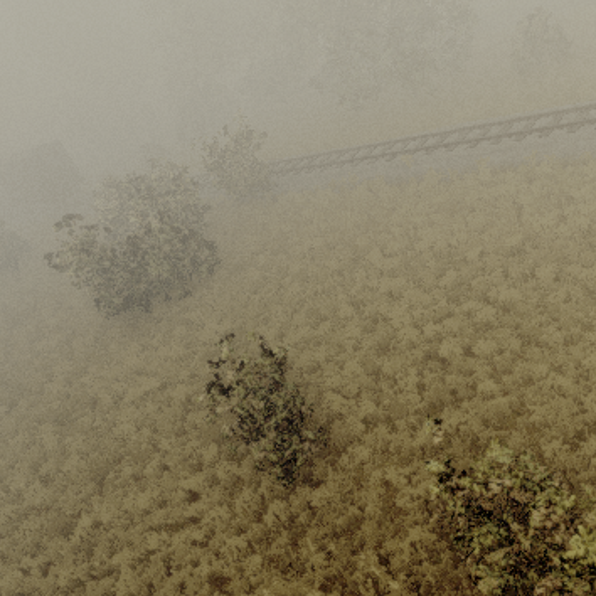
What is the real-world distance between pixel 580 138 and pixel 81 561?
67.1ft

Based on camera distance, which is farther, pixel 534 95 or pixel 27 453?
pixel 534 95

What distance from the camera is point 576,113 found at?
68.7 feet

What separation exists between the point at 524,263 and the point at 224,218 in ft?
60.9

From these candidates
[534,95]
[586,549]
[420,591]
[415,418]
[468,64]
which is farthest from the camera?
[468,64]

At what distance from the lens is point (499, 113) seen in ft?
84.8

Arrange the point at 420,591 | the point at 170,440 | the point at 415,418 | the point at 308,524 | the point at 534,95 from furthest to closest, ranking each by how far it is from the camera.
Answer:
the point at 534,95 → the point at 170,440 → the point at 415,418 → the point at 308,524 → the point at 420,591

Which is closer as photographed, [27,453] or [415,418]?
[415,418]

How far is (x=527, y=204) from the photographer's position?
56.5ft

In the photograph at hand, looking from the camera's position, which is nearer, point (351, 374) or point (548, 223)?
point (351, 374)

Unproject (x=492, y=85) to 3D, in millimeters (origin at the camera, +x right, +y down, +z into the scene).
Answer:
(11185, -12059, 30406)

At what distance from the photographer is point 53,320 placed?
26880 mm

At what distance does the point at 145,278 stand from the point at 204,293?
2.45 metres

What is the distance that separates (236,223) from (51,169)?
2650 centimetres

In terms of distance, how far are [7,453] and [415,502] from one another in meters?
14.1

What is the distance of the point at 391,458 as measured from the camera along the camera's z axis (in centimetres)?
1141

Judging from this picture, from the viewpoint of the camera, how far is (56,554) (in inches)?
518

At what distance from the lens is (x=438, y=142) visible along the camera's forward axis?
24639 millimetres

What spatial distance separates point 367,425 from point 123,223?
76.1ft

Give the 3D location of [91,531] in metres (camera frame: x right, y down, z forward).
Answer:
(-4.90, 5.66, 13.32)

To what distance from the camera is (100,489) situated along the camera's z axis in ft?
48.7

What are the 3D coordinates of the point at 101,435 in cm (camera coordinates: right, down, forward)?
(-588, 424, 1701)
